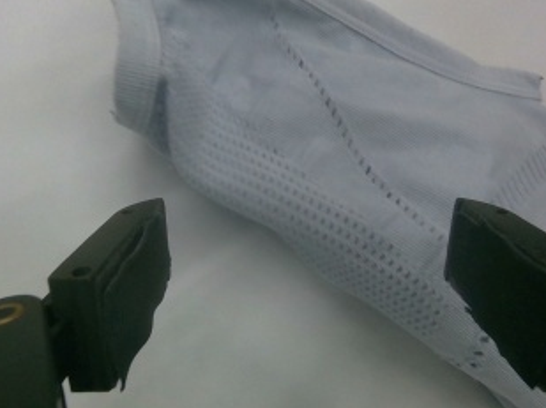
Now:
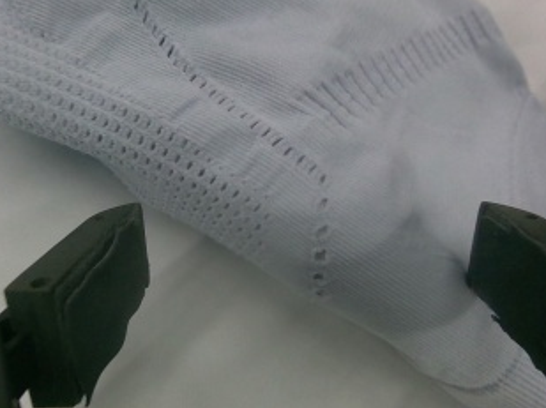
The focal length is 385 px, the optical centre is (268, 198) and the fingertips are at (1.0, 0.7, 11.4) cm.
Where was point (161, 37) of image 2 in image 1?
[360, 159]
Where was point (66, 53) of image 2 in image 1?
[294, 167]
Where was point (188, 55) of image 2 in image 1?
[383, 176]
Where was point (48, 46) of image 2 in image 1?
[280, 161]
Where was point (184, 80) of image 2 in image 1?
[382, 195]
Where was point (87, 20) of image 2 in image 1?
[308, 142]
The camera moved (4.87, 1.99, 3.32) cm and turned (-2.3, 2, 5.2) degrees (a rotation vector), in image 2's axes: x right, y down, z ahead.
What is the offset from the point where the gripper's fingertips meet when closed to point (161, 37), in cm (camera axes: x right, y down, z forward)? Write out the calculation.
In image 1: (360, 159)
Lens distortion: small
With the camera's turn undone = (360, 159) rotated by (2.3, -2, -5.2) degrees = (342, 136)
Disparity in x = 342 - 161 = 181 px
Pixels from centre = 342 - 268 = 74 px
Depth = (focal length · move right - pixels from centre · move ahead) / disparity = (385 · 4.87 - 74 · 3.32) / 181 = (1874.95 - 245.68) / 181 = 1629.27 / 181 = 9.0 cm
Right of the camera = (x - centre x) · depth / focal length = (161 - 268) · 9.0 / 385 = -2.5 cm
Down from the camera = (y - centre y) · depth / focal length = (37 - 198) · 9.0 / 385 = -3.8 cm
Offset = (right, down, depth) - fingertips = (-2.5, -3.8, 9.0) - (1.0, 0.7, 11.4) = (-3.5, -4.5, -2.4) cm
Between the fingers? no
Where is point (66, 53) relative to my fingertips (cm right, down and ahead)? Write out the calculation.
In image 1: (294, 167)
Lens distortion: small
With the camera's turn undone = (294, 167) rotated by (2.3, -2, -5.2) degrees = (277, 150)
Disparity in x = 277 - 66 = 211 px
Pixels from centre = 277 - 268 = 9 px
Depth = (focal length · move right - pixels from centre · move ahead) / disparity = (385 · 4.87 - 9 · 3.32) / 211 = (1874.95 - 29.88) / 211 = 1845.07 / 211 = 8.7 cm
Right of the camera = (x - centre x) · depth / focal length = (66 - 268) · 8.7 / 385 = -4.6 cm
Down from the camera = (y - centre y) · depth / focal length = (53 - 198) · 8.7 / 385 = -3.3 cm
Offset = (right, down, depth) - fingertips = (-4.6, -3.3, 8.7) - (1.0, 0.7, 11.4) = (-5.6, -4.0, -2.7) cm
Between the fingers? no
